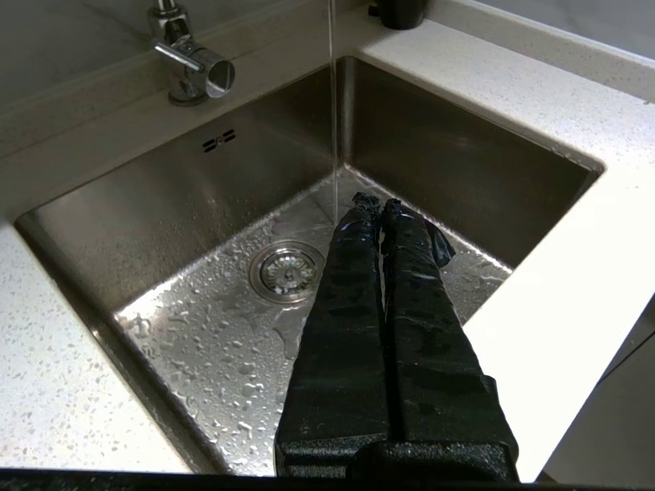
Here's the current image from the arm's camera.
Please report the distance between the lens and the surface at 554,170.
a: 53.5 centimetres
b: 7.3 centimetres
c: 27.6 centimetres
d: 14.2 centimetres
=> a: 53.5 centimetres
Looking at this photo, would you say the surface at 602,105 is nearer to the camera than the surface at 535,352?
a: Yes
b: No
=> b: No
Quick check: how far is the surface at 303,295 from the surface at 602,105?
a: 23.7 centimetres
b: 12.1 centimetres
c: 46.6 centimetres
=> c: 46.6 centimetres
